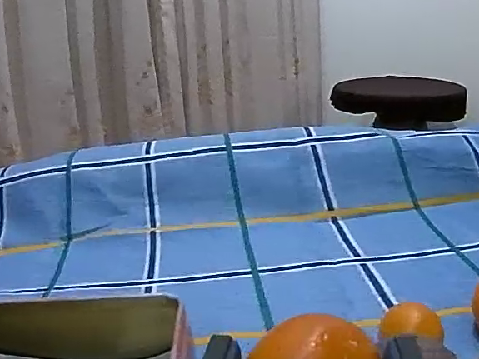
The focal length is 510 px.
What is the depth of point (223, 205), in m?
0.45
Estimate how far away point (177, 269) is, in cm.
37.4
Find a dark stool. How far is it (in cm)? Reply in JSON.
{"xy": [398, 99], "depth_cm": 210.5}
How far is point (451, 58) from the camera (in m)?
2.52
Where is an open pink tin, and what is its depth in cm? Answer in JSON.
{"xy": [2, 328], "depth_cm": 25.2}
